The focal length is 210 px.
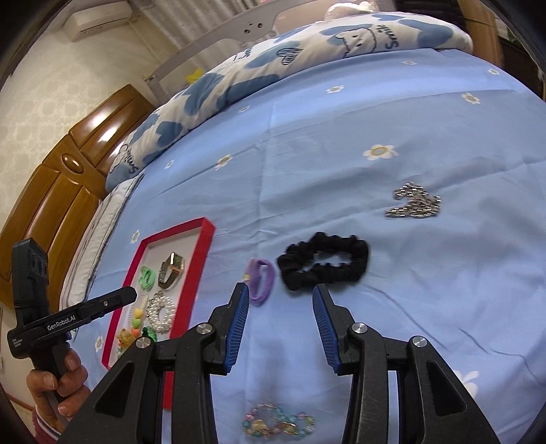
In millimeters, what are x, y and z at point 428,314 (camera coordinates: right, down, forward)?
(126, 66, 132)

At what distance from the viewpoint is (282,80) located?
1.963ft

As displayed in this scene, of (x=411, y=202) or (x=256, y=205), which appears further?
(x=256, y=205)

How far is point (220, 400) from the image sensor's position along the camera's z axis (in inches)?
6.35

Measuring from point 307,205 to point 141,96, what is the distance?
1852 millimetres

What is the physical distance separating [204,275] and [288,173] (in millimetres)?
195

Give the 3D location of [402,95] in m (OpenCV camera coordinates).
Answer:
(0.260, -0.288, 0.307)

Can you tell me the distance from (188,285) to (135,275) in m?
0.209

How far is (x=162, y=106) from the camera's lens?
851 mm

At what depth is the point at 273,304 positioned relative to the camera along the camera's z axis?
0.209 meters

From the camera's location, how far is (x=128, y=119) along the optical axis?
1.088m

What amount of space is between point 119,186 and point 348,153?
92.9cm

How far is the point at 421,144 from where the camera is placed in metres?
0.229

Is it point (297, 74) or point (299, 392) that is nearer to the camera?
point (299, 392)

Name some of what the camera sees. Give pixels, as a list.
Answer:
- black scrunchie [324, 261]
- pastel beaded bracelet [278, 424]
- silver chain [415, 205]
- purple hair tie [261, 280]

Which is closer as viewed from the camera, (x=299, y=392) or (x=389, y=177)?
(x=299, y=392)

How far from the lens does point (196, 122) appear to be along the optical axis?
749 mm

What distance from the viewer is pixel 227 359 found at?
0.068 m
